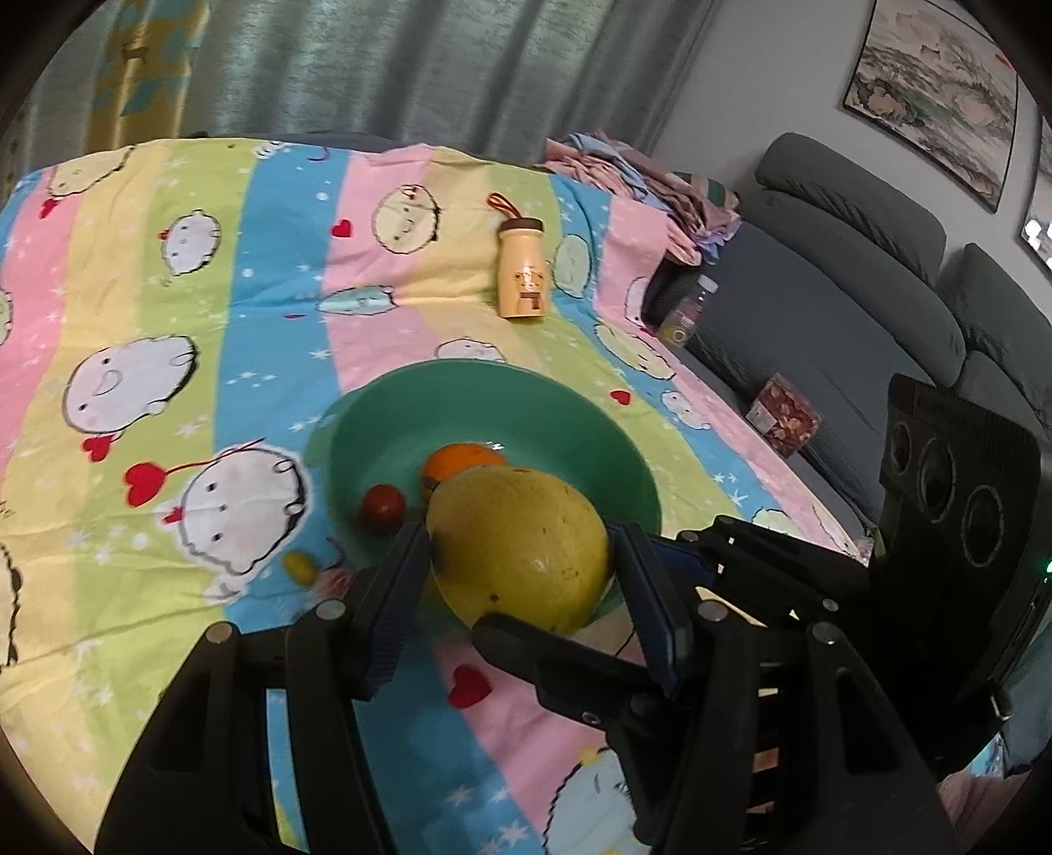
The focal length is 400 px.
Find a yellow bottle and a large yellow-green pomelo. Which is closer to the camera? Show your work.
Yellow bottle: at (524, 277), depth ≈ 50.6 cm
Large yellow-green pomelo: at (520, 544), depth ≈ 10.2 cm
Compare the depths: 10.2 < 50.6
Closer to the camera: large yellow-green pomelo
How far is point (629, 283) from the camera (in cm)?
72.1
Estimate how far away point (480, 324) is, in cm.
50.2
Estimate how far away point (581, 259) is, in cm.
64.6
